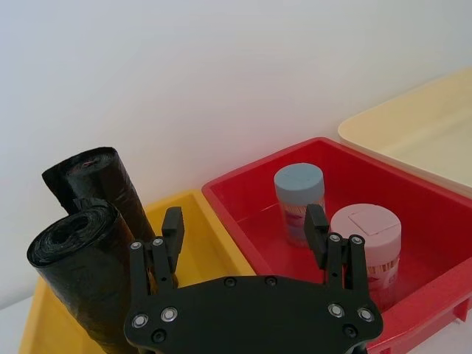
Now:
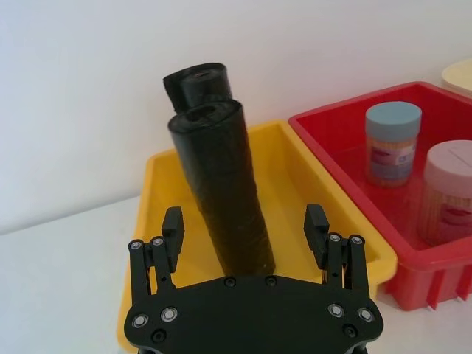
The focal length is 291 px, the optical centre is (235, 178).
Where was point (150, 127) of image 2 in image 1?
[45, 214]
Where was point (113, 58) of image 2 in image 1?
out of view
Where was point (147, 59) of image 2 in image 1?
[33, 142]
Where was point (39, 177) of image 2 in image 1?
out of view
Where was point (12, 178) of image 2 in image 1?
out of view
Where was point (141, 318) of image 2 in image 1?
on the gripper
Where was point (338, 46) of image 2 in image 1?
[242, 112]
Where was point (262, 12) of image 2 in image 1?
[160, 86]
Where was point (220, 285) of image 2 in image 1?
on the gripper
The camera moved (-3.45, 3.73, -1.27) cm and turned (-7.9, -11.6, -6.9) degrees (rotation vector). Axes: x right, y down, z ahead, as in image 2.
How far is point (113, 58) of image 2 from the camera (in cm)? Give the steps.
Match in image 1: out of view, so can't triangulate
Depth by eye ~ 32.2 cm
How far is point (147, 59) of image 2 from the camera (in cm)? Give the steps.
Match in image 1: (33, 142)
Lens distortion: small
Corrected for the turn = (33, 142) rotated by (7.9, 11.6, 6.9) degrees = (113, 87)
Shift in x = 113 - 147 = -34 px
Pixels from centre = 113 - 235 = -122 px
Depth = (focal length * move right - pixels from centre * move ahead) / shift = (291 * (-3.45) - (-122) * (-1.27)) / (-34) = (-1003.95 - 154.94) / (-34) = -1158.89 / (-34) = 34.1 cm
